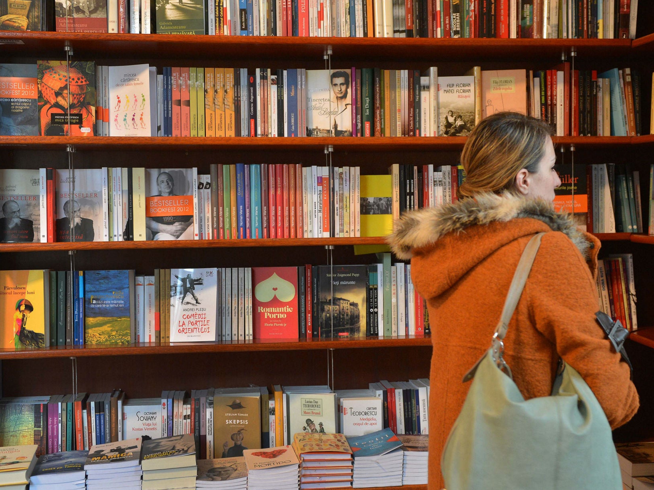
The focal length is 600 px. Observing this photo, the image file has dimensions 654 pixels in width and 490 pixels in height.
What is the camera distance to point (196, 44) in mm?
2205

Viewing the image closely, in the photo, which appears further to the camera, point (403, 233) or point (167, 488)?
point (167, 488)

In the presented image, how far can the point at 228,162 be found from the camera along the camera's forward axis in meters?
2.45

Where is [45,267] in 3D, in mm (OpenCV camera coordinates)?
(-1116, 87, 2439)

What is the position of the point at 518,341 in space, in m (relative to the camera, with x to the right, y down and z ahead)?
(0.36, 0.18, 1.12)

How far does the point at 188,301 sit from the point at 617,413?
160 cm

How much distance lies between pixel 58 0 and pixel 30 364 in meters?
1.40

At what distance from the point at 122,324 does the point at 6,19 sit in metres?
1.18

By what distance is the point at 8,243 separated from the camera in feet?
7.17

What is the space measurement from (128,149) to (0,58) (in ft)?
1.95

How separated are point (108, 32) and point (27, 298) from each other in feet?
3.35

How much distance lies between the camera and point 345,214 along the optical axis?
2.30m

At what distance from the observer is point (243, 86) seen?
2.25 meters

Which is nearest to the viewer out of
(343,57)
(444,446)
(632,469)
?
(444,446)

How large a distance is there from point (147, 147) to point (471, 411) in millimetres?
1743

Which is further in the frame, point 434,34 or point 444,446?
point 434,34

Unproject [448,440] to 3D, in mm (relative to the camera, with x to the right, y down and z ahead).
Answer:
(228, 366, 1116)

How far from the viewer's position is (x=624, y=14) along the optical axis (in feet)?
7.35

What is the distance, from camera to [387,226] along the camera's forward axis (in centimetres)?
232

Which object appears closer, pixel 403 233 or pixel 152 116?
pixel 403 233

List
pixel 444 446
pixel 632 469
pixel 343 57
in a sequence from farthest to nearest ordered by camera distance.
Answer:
pixel 343 57 → pixel 632 469 → pixel 444 446

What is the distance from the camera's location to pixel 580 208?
232 cm

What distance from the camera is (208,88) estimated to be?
2.24 meters
